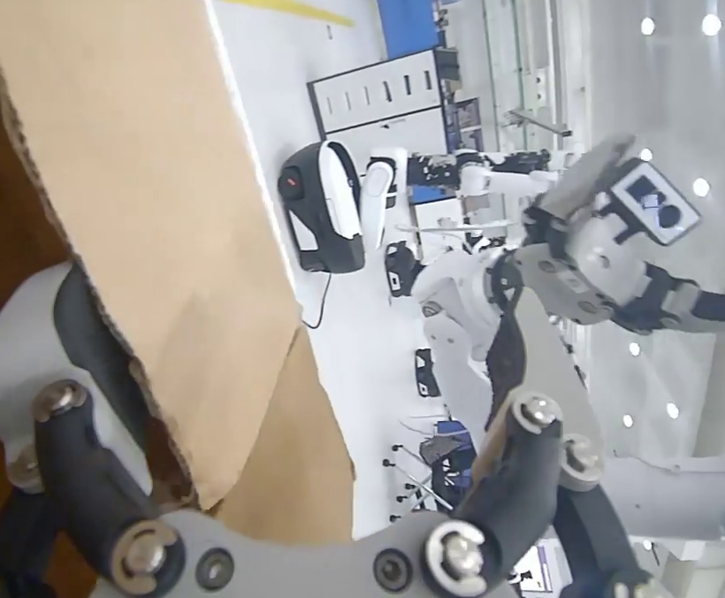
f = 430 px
[request] Not the pixel distance, the real one: how far is the surface at x=138, y=127 from the surface at x=557, y=417?
[reply] 135 millimetres
[request] Of the surface at x=557, y=417 and the surface at x=301, y=86, is the latter farther from the camera? Yes or no?
[reply] Yes
[request] How much is the distance from the surface at x=652, y=597 to the surface at x=301, y=86?
[reply] 3053 millimetres
[request] Is the surface at x=652, y=597 farther from the camera than the surface at x=92, y=154, or is it the other way around?
[reply] The surface at x=92, y=154
[request] Could you estimate how far the surface at x=344, y=262 is from the camera?
[reply] 2272 millimetres
[request] Quick one: depth of the surface at x=138, y=127?
[reply] 119 millimetres
